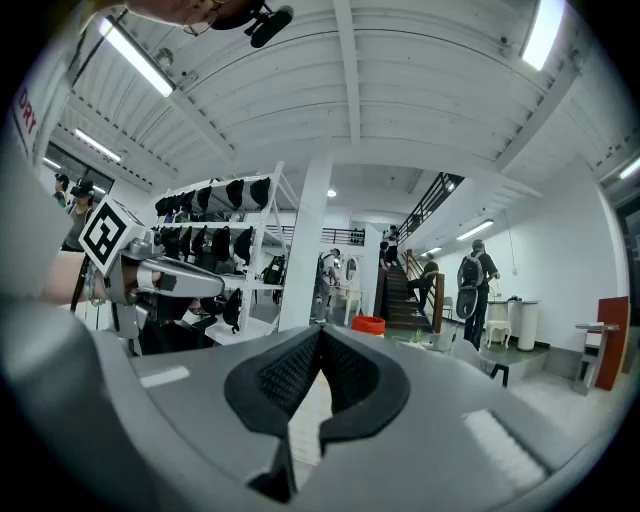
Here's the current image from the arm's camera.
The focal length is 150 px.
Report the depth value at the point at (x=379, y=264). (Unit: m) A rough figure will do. 3.2
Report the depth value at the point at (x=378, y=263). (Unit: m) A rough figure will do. 3.1
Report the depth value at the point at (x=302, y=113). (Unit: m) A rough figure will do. 1.4
